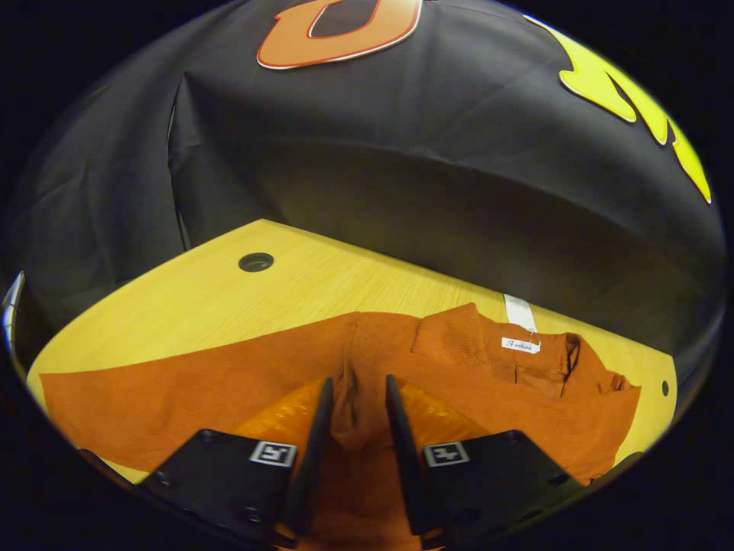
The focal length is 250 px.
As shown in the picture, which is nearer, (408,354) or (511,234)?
(408,354)

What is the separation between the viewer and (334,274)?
1.045ft

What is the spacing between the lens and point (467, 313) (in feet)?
0.850

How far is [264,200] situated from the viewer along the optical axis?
16.41 inches

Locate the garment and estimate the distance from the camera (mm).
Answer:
[215, 390], 143 mm

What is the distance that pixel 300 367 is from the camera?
0.608 ft

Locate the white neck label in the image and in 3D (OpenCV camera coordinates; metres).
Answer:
(521, 345), at (0.186, 0.093, 0.241)

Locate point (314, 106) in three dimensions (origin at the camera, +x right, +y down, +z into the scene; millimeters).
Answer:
(-69, -261, 251)

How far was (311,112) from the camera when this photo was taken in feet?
0.848

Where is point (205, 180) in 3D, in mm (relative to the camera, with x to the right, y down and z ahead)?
(-320, -218, 376)

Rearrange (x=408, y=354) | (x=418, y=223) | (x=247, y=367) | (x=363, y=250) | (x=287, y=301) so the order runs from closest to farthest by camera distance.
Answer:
(x=247, y=367)
(x=408, y=354)
(x=287, y=301)
(x=418, y=223)
(x=363, y=250)

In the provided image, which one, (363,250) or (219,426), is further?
(363,250)

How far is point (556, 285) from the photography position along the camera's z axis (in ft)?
0.921

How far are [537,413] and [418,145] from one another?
343mm

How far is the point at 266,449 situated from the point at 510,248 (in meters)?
0.338

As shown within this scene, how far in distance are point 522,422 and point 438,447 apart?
5.92 inches

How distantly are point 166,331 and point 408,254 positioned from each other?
1.147ft

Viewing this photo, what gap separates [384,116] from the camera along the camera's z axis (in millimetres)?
238

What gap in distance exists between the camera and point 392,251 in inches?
15.16
